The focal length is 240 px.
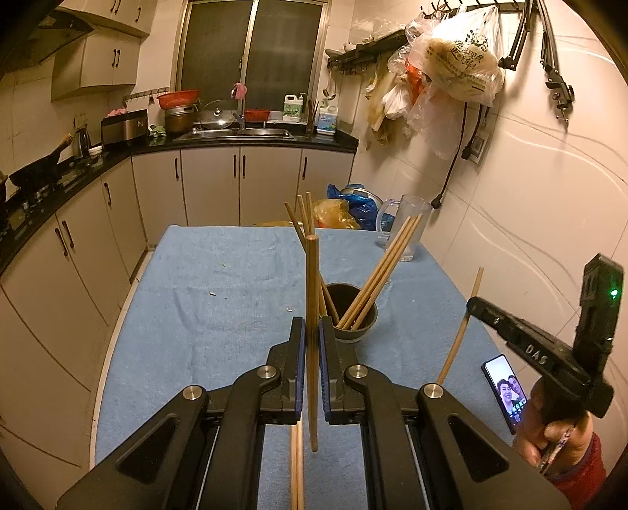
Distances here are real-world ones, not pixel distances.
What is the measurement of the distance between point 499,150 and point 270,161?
1184 millimetres

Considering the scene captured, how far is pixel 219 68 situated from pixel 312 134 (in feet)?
3.126

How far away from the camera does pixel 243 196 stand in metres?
1.432

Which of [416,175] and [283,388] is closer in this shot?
[283,388]

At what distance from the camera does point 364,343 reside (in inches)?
14.39

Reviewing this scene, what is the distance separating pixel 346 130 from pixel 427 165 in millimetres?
924

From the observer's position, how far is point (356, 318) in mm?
308

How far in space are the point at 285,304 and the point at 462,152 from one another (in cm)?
65.3

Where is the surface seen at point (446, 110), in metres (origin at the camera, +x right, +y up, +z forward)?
(0.405, 0.458, 0.543)

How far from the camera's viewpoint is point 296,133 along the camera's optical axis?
1.486m

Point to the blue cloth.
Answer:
(220,298)

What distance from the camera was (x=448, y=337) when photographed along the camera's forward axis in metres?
0.392

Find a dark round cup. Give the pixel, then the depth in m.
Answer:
(355,314), 0.308 m

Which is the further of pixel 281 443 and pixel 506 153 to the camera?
pixel 506 153

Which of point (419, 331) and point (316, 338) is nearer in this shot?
point (316, 338)

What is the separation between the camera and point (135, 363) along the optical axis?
0.858 ft

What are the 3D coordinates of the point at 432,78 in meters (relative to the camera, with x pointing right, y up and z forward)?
(0.335, 0.512, 0.467)

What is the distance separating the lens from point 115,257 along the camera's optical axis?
102.1cm

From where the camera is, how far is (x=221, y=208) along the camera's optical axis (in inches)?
57.05
